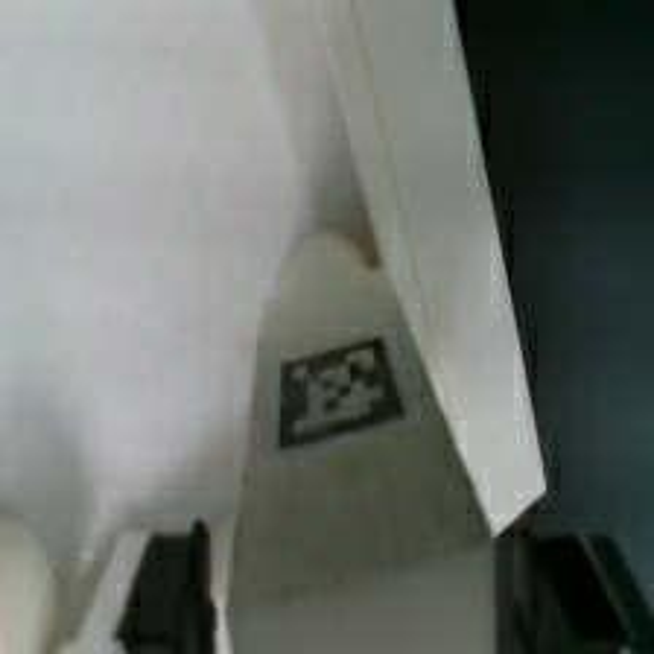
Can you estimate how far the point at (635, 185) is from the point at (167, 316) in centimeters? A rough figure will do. 14
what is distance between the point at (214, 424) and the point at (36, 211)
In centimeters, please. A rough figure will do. 6
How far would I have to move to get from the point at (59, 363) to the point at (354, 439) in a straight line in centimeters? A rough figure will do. 11
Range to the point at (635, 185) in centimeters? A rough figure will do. 14
